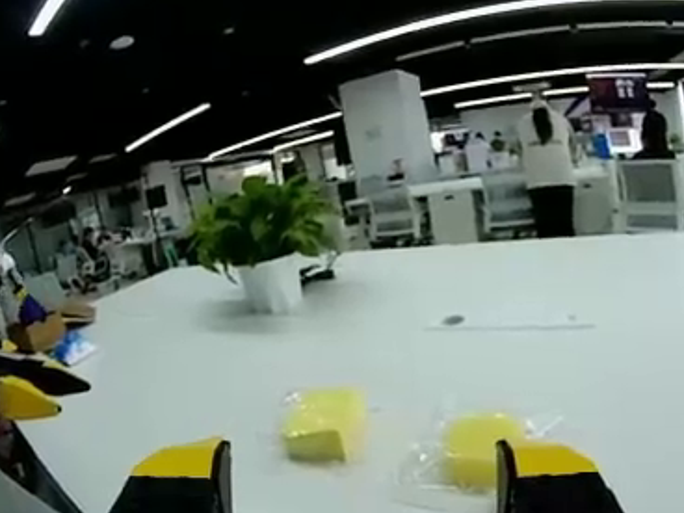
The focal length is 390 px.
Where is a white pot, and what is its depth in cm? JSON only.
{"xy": [272, 283], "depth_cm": 90.1}
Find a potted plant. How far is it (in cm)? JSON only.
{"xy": [251, 233], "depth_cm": 81.1}
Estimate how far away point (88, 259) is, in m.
4.69
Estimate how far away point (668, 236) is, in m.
0.88
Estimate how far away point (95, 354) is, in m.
0.86
